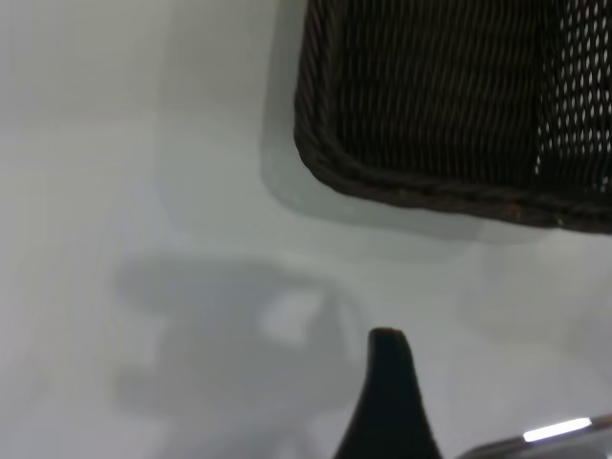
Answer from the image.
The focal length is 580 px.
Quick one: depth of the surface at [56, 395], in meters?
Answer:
0.340 m
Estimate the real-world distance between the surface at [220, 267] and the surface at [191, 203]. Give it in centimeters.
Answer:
4.3 cm
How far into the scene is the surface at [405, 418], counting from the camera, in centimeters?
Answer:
9.1 cm
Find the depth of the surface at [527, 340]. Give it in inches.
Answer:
15.0 in
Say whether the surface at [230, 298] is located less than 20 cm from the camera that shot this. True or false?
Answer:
false
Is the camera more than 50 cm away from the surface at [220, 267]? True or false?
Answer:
false
